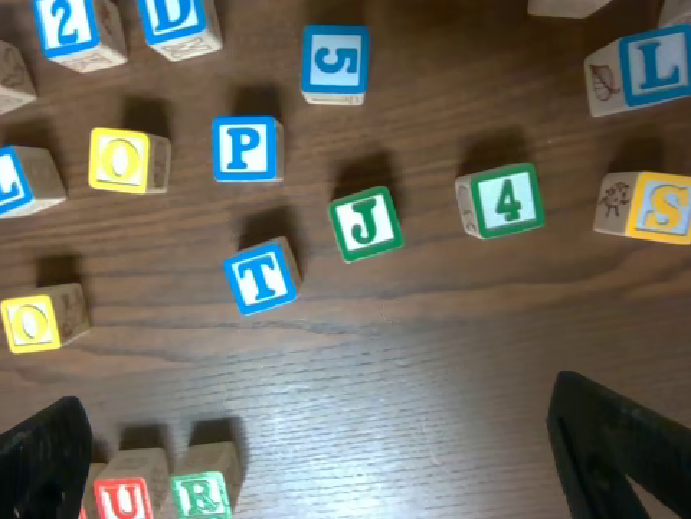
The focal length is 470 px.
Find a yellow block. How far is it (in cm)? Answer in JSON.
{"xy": [26, 310], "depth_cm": 24.5}
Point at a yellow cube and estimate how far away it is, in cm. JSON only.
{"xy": [128, 153], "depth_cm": 22.8}
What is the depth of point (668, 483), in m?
0.065
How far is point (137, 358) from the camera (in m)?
0.275
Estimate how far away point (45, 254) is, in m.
0.271
